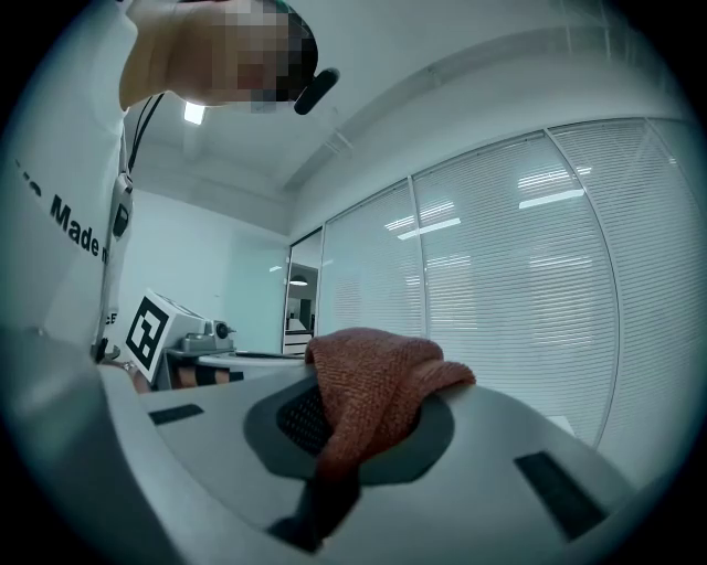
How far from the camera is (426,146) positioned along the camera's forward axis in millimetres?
1083

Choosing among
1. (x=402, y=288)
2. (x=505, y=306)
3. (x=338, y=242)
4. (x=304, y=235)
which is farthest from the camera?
(x=304, y=235)

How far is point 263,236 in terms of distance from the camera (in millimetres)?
2200

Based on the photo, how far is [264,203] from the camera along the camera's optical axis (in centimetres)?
226.0

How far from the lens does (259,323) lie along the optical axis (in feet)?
6.60

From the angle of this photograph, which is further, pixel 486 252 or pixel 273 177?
pixel 273 177

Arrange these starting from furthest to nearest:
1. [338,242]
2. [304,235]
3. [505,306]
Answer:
[304,235] → [338,242] → [505,306]

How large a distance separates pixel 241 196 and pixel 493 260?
292.6cm

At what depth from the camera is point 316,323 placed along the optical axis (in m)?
1.63

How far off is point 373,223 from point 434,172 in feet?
2.06

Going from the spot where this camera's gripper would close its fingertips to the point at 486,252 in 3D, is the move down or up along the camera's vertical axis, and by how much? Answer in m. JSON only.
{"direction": "up", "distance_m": 0.201}

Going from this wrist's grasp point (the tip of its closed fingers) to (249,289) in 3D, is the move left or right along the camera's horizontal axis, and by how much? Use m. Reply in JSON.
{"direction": "left", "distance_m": 1.384}

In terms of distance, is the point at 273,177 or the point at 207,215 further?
the point at 273,177

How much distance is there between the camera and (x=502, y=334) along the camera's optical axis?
0.65 metres

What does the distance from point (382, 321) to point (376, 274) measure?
14.16 inches

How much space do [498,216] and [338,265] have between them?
129.8 cm

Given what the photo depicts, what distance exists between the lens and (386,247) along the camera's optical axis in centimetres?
124.5

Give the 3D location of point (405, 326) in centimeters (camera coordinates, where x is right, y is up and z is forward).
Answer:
(32.9, -30.2, 102.1)

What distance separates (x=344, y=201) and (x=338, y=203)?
0.287ft

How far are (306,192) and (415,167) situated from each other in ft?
6.06

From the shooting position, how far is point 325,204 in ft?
6.33

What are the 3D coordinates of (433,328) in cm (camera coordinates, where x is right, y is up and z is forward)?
(46.3, -28.9, 90.3)

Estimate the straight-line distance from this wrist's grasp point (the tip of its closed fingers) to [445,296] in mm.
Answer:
954

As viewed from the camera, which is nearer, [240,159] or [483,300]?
[483,300]

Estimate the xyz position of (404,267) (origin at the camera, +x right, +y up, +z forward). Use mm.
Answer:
(343, 79, 1107)

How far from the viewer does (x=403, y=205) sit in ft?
3.94

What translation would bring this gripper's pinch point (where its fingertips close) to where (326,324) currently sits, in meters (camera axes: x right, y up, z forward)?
(-0.258, -0.381, 1.424)
